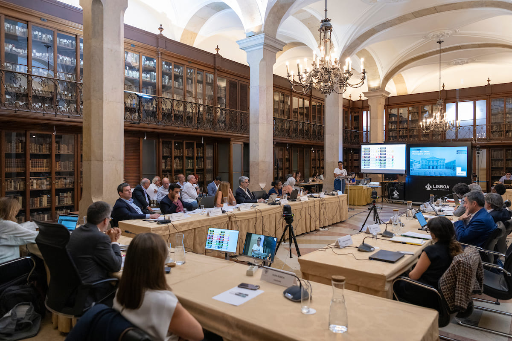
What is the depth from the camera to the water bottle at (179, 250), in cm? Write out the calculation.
Edges: (179, 232), (179, 264)
Physical size across the view: about 28.8 cm
Apparent size = 264 - 232 = 32 px
Focal length: about 330 px
Depth = focal length * physical size / apparent size = 330 * 28.8 / 32 = 297.0 cm
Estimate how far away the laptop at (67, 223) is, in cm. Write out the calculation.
Edges: (57, 222), (77, 222)
Physical size across the view: about 25.0 cm
Apparent size = 77 - 57 = 20 px
Depth = focal length * physical size / apparent size = 330 * 25.0 / 20 = 412.5 cm
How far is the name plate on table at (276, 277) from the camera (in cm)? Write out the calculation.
Edges: (261, 272), (297, 282)
Physical size across the view: about 26.4 cm
Apparent size = sqrt((297 - 261)^2 + (282 - 272)^2) = 37 px
Depth = focal length * physical size / apparent size = 330 * 26.4 / 37 = 235.5 cm
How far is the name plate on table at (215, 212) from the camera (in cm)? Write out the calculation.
Edges: (207, 214), (221, 211)
Physical size across the view: about 24.3 cm
Apparent size = sqrt((221 - 207)^2 + (214 - 211)^2) = 14 px
Depth = focal length * physical size / apparent size = 330 * 24.3 / 14 = 572.8 cm
